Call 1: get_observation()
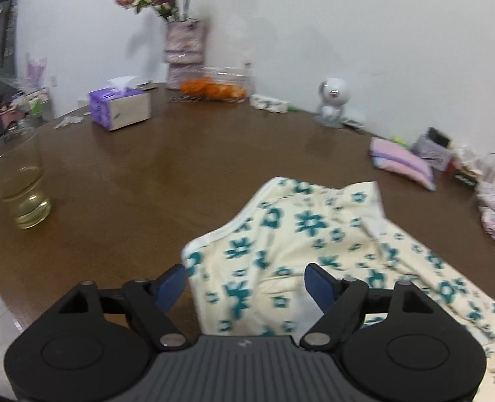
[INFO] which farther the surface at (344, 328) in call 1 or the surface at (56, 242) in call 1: The surface at (56, 242) in call 1.
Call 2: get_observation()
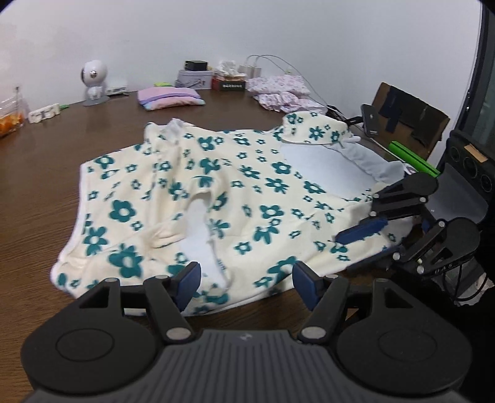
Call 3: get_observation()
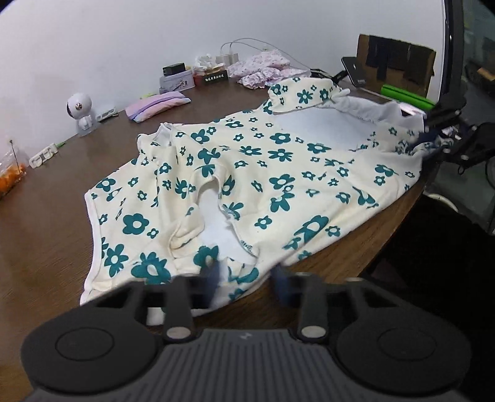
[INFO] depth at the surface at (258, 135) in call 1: 502 mm.
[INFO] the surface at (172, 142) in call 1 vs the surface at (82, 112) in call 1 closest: The surface at (172, 142) in call 1.
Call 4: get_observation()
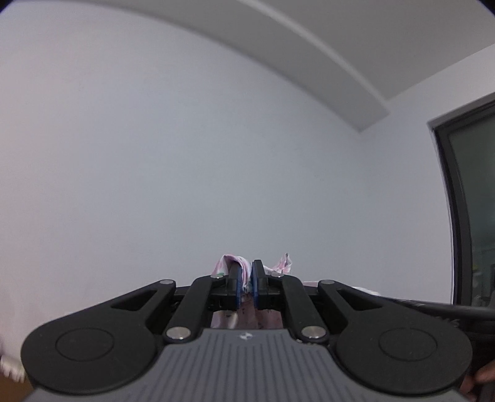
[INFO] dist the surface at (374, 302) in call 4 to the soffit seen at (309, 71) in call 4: 1454 mm.
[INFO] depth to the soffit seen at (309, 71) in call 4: 1196 mm.
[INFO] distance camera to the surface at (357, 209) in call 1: 263 mm.
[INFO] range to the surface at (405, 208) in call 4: 1221 mm.
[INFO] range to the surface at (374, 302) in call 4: 78 mm.
